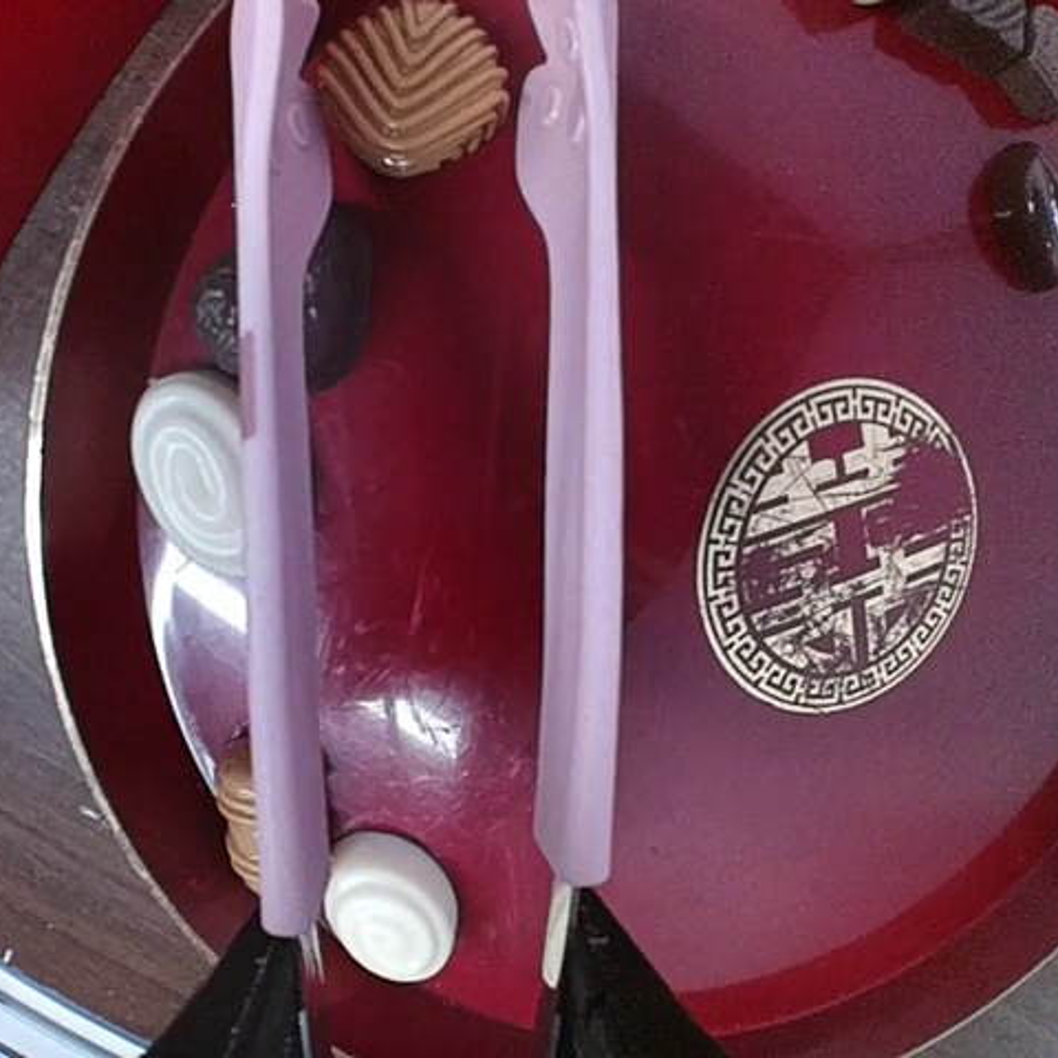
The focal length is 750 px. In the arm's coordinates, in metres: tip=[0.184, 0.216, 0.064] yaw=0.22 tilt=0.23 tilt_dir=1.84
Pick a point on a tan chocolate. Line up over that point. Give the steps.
Tan chocolate: at (415, 98)
Where the gripper would land: (432, 752)
Gap right in the picture ≈ -0.001 m
Gap up in the picture ≈ 0.120 m
Picture right, in the arm's axes = (cos(yaw), sin(yaw)) = (cos(0.22), sin(0.22)) = (0.976, 0.218)
Picture up, in the arm's axes = (-sin(yaw), cos(yaw)) = (-0.218, 0.976)
Move = gap right × picture right + gap up × picture up = -0.001 × (0.976, 0.218) + 0.120 × (-0.218, 0.976) = (-0.027, 0.117) m
New position = tip + move = (0.184, 0.216) + (-0.027, 0.117) = (0.157, 0.333) m
Length of the move = √((-0.027)² + 0.117²) = 0.120 m
Lined up before moving (within 0.02 m)? 0.120 ≥ 0.02, so no
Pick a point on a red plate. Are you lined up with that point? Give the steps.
Red plate: at (865, 803)
Where the gripper would land: (432, 752)
Gap right in the picture ≈ 0.104 m
Gap up in the picture ≈ -0.024 m
Picture right, in the arm's axes = (cos(yaw), sin(yaw)) = (cos(0.22), sin(0.22)) = (0.976, 0.218)
Picture up, in the arm's axes = (-sin(yaw), cos(yaw)) = (-0.218, 0.976)
Move = gap right × picture right + gap up × picture up = 0.104 × (0.976, 0.218) + (-0.024) × (-0.218, 0.976) = (0.107, -0.001) m
New position = tip + move = (0.184, 0.216) + (0.107, -0.001) = (0.291, 0.215) m
Length of the move = √(0.107² + (-0.001)²) = 0.107 m
Lined up (within 0.02 m)? 0.107 ≥ 0.02, so no
